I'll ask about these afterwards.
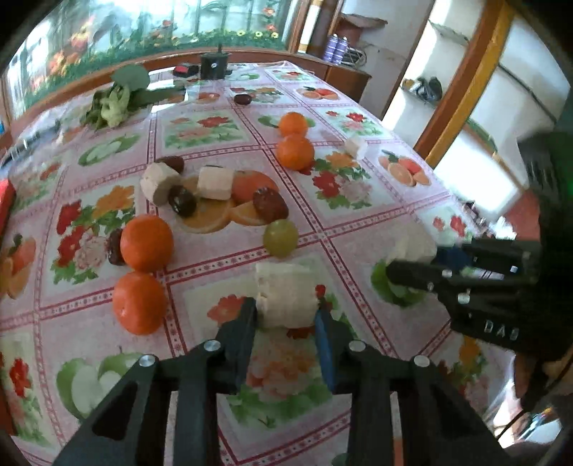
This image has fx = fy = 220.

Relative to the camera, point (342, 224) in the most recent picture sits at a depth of 181 millimeters.
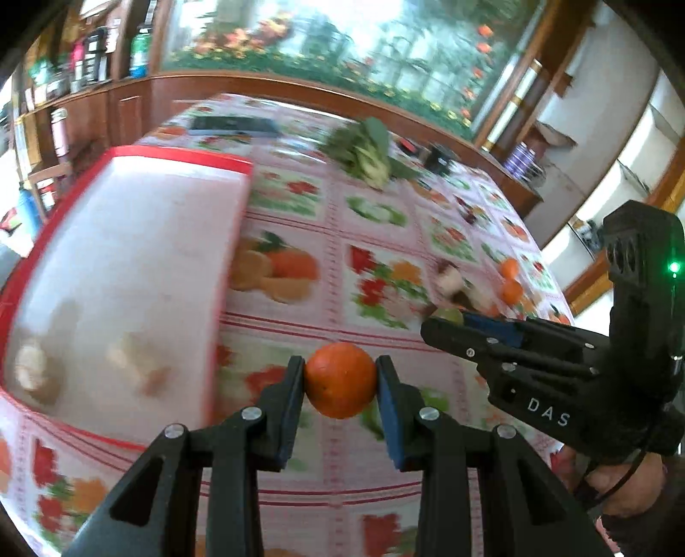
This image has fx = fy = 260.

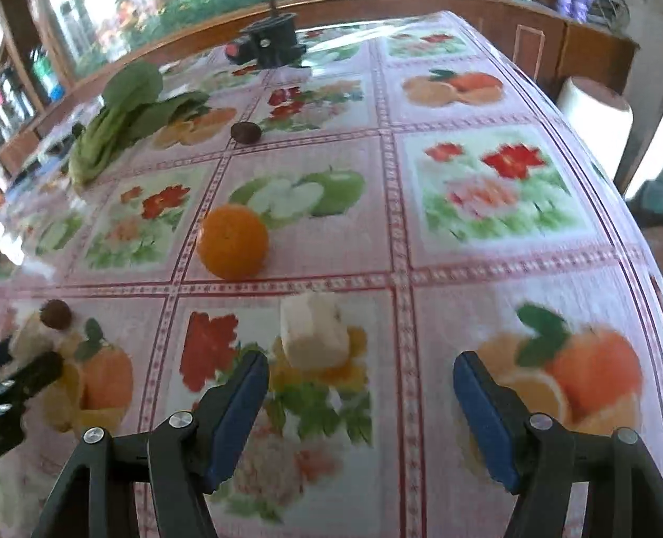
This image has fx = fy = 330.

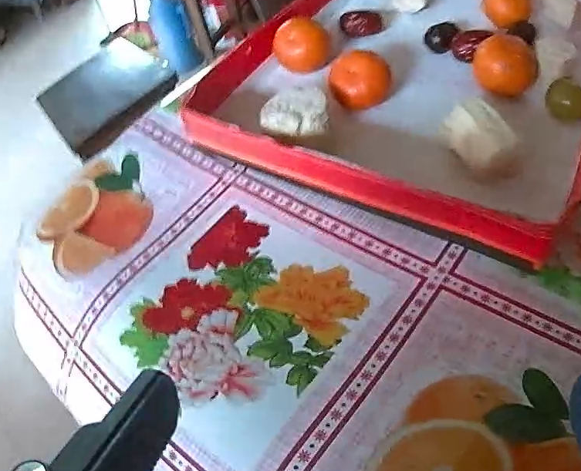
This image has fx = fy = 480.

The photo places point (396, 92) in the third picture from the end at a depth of 1008 millimeters.
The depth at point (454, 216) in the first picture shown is 229 millimeters.
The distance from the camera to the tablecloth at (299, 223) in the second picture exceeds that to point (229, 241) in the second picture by 82 millimeters.
